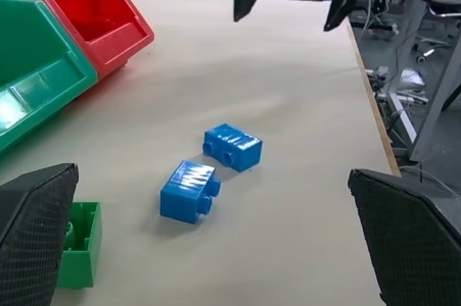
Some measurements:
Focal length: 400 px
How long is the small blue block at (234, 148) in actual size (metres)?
0.038 metres.
